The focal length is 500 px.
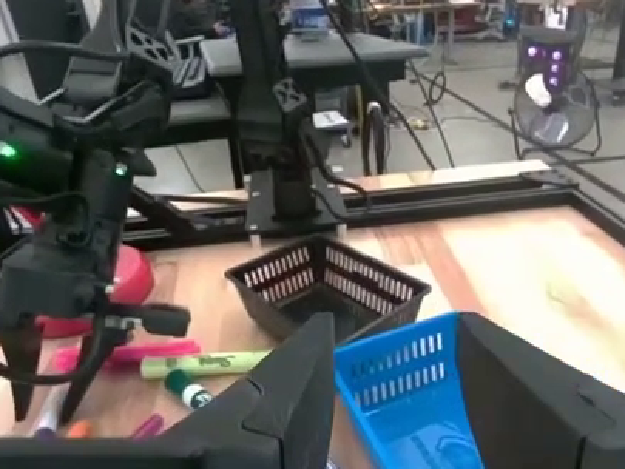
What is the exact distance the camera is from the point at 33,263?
0.334 m

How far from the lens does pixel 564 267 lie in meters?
0.514

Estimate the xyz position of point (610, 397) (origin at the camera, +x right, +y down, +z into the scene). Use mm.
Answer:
(40, 22, 63)

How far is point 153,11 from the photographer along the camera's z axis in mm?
395

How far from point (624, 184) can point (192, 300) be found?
300.5 cm

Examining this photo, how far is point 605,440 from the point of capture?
0.053 meters

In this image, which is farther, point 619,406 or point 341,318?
point 341,318

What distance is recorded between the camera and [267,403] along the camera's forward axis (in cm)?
6.7

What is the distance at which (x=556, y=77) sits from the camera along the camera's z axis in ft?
11.122

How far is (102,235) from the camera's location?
0.375 meters

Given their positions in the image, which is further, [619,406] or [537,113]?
[537,113]

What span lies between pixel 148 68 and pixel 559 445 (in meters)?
0.391

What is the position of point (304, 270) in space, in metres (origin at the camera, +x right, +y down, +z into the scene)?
(-0.006, 0.037, 0.512)

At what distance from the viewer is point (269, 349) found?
17.39 inches

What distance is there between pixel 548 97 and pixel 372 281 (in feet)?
10.885

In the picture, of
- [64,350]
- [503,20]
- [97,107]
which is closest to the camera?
[97,107]

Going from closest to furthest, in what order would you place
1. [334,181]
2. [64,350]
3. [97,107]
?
[97,107]
[64,350]
[334,181]

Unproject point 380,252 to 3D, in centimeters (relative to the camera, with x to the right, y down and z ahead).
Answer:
(8.0, 2.1, 57.7)

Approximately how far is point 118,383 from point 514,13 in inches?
172.61

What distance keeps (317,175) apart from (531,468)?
0.658 meters

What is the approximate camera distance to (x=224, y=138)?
1.056 meters

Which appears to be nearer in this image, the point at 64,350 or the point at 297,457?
the point at 297,457

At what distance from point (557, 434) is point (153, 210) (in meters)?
0.591
